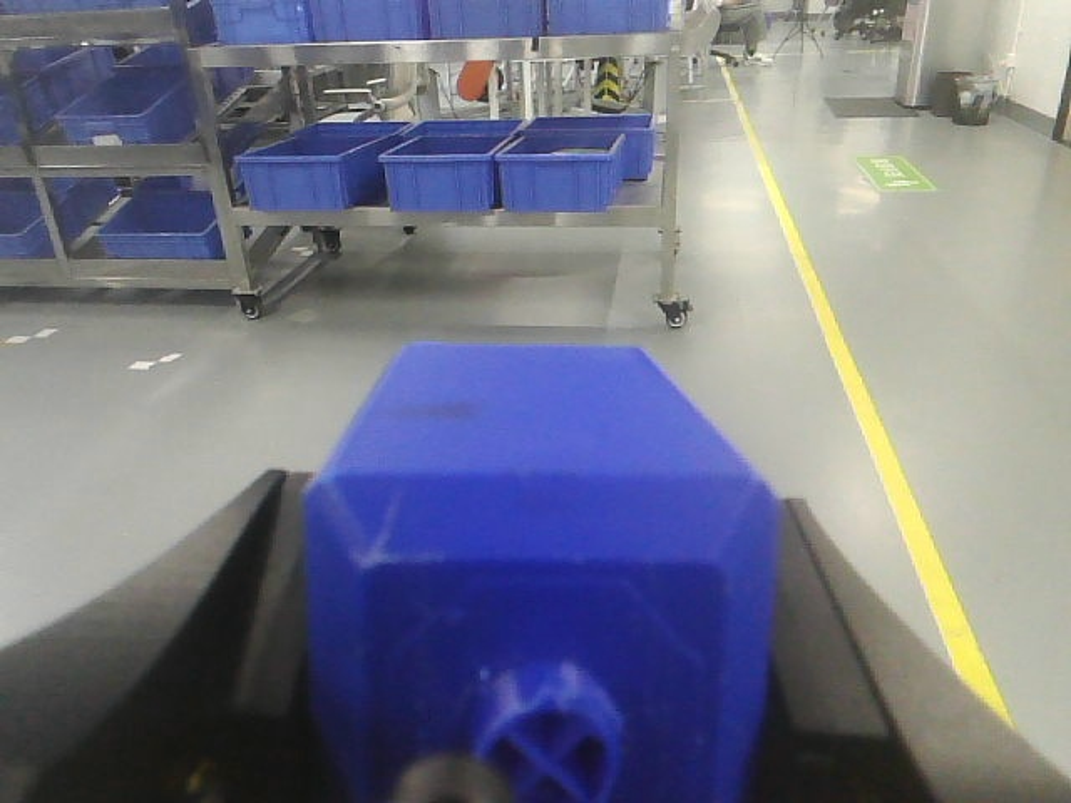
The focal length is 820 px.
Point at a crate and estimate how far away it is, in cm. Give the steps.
Location: (556, 171)
Endpoints: (499, 172), (620, 172)
Apparent span = 620 - 499 = 121 px
True span ~ 35.5 cm
Distance from the camera = focal length * true span / apparent span = 820 * 35.5 / 121 = 240.6 cm
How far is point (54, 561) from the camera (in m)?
1.700
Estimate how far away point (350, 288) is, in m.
3.028
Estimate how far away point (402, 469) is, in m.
0.077
